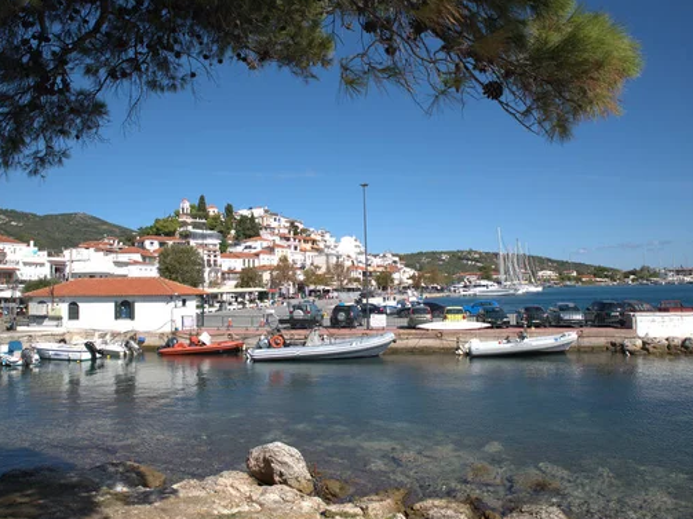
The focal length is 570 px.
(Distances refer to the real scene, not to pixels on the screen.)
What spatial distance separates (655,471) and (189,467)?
9717 mm

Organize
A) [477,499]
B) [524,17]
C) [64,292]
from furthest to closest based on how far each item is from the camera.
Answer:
[64,292] > [477,499] > [524,17]

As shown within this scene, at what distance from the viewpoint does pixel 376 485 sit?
435 inches

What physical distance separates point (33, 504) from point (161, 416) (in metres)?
9.87

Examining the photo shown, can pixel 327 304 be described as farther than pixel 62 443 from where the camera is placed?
Yes

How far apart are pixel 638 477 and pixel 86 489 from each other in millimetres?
10170

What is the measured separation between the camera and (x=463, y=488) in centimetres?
1077

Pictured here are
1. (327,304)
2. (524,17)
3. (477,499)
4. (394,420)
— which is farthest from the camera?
(327,304)

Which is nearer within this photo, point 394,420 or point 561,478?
point 561,478

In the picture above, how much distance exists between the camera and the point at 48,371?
91.3 feet

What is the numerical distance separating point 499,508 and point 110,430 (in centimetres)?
1088

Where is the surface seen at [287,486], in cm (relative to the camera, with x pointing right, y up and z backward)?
(-102, -392, -984)

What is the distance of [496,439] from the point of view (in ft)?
46.1

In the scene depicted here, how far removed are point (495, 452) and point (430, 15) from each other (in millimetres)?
10882

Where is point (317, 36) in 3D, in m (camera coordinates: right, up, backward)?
(-0.36, 2.79, -7.07)

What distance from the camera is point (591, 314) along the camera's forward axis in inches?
1371

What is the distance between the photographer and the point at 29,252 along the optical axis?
75.4 m

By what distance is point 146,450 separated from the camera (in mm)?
13552

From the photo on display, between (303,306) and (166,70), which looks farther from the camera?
(303,306)

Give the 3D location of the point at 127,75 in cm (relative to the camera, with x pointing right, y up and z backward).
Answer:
(-254, 214, -661)

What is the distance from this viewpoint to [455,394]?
20301mm

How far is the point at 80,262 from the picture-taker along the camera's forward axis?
6758cm

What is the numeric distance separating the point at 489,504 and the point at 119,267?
2436 inches
